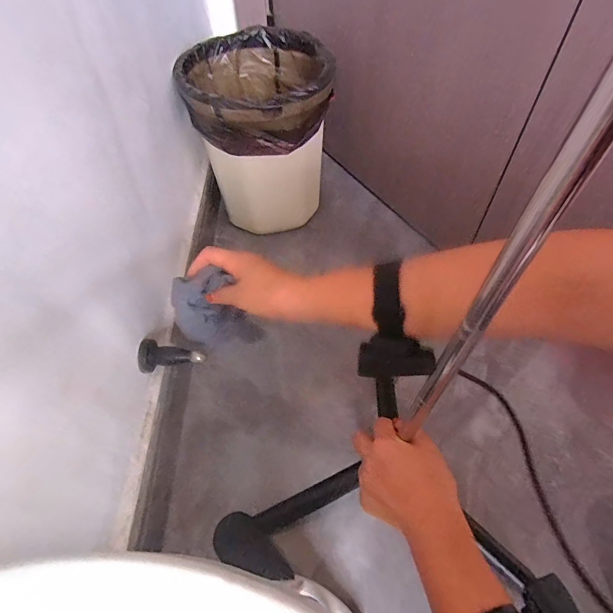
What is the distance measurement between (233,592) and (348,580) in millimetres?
459

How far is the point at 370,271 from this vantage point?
1.112ft

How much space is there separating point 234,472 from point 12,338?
36.4 cm

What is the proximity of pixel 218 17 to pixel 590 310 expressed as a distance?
42.55 inches

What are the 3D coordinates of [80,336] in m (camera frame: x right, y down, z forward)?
(-0.206, 0.027, 0.348)

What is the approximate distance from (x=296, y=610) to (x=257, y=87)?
0.867 meters

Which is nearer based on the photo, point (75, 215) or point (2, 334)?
point (2, 334)

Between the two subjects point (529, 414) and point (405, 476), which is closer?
point (405, 476)

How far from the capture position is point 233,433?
23.00 inches

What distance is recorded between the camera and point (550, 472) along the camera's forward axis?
1.771 ft

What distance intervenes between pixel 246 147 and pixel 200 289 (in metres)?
0.320

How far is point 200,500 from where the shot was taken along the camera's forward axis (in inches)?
20.33

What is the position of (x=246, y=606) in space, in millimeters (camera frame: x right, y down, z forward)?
(-13, 66, 84)

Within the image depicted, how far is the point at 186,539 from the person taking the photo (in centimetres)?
48.4

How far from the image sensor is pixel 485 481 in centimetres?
52.1

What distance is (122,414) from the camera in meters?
0.434

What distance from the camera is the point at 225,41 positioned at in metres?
0.711

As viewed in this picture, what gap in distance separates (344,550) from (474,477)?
20.2cm

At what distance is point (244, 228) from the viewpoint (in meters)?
0.817

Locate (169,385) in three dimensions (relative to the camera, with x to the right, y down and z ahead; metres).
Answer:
(-0.194, 0.112, 0.542)

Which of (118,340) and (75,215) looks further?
(118,340)

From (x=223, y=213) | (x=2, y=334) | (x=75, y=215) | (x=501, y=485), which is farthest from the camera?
(x=223, y=213)

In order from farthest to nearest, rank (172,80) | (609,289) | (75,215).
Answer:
(172,80) → (75,215) → (609,289)
